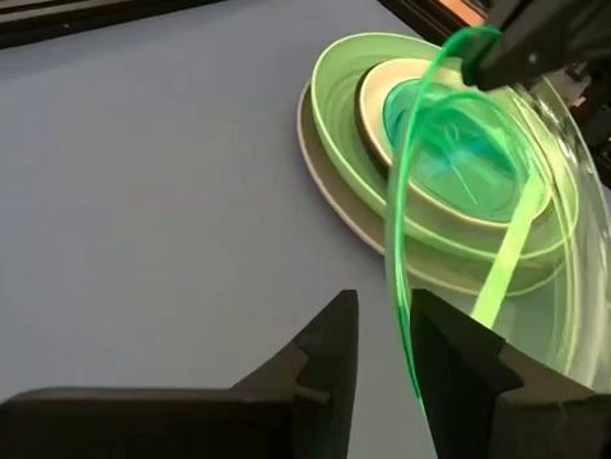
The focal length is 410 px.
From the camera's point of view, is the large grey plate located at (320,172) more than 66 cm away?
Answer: nope
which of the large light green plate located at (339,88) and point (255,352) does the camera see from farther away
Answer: The large light green plate located at (339,88), I'd say.
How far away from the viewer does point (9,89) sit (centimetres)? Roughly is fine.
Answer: I'd estimate 28 cm.
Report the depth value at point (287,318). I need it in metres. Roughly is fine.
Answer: I'd say 0.25 m.
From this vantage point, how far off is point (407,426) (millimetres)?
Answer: 234 mm from the camera.
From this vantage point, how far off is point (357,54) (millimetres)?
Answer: It's 367 mm away.
